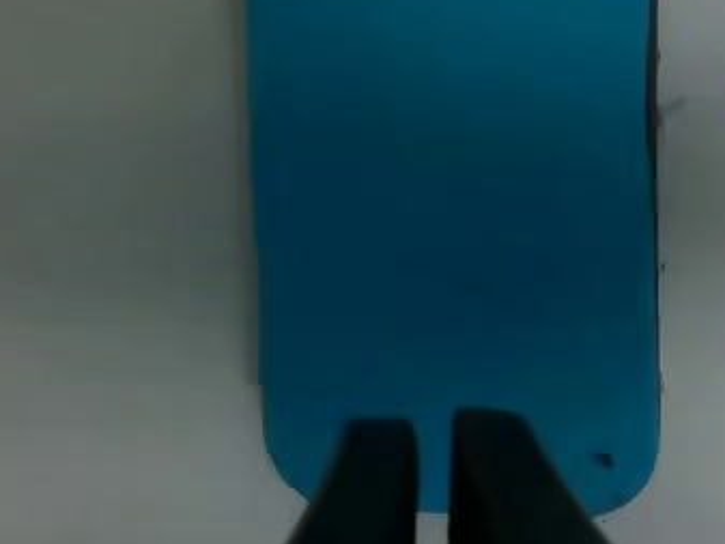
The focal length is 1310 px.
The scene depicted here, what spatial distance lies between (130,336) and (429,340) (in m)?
0.043

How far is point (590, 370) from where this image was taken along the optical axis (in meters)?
0.174

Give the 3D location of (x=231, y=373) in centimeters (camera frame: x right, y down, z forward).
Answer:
(-1.8, 1.4, 18.5)

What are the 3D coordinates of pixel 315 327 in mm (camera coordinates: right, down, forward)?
(-6, 8, 180)

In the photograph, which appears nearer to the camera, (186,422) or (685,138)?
(685,138)

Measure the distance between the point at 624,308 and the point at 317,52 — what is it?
53 mm

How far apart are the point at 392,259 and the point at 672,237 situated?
3.7cm

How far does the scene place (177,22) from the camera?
0.582ft

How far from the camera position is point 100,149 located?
18.3 centimetres

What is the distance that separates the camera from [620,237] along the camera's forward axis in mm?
170

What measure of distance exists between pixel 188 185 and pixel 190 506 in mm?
46

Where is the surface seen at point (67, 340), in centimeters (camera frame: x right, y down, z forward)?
(-4.2, 1.0, 18.9)

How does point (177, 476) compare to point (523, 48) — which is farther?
point (177, 476)

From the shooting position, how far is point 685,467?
0.175 metres

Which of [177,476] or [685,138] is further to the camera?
[177,476]

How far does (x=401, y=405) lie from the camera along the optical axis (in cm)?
17.9

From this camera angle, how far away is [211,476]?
189mm

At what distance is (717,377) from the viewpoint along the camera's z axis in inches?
6.75

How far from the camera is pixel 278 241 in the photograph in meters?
0.178

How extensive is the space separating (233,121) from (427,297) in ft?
0.117

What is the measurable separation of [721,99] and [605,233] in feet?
0.074
